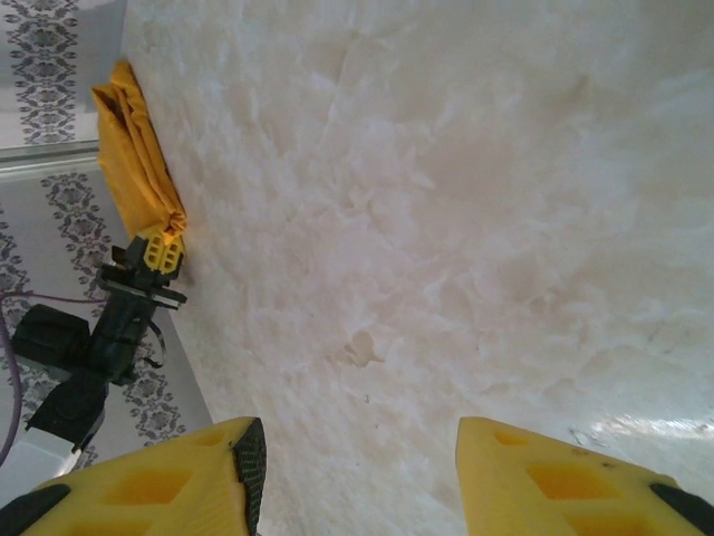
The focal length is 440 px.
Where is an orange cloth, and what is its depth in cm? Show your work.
Pixel: (132, 162)
Edges: (104, 85), (155, 224)
Size in pixels = √((155 - 104)² + (224 - 85)²) = 148 px
Physical size ≈ 17.1 cm
Depth = focal length · physical size / size in pixels = 440 · 17.1 / 148 = 50.8 cm
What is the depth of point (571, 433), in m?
0.208
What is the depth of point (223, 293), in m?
0.509
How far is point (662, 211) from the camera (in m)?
0.152
